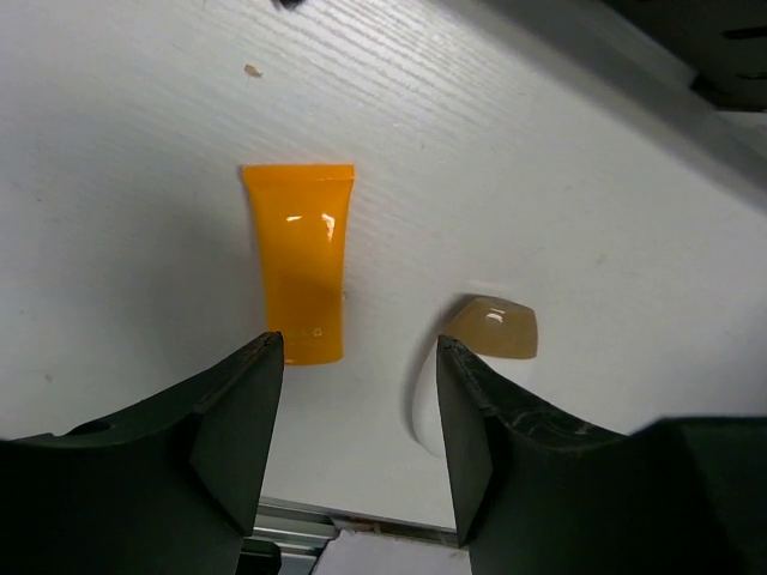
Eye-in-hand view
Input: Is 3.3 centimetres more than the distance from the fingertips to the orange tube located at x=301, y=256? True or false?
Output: false
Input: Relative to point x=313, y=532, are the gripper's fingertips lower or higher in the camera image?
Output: higher
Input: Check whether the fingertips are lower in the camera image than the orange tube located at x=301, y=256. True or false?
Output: true
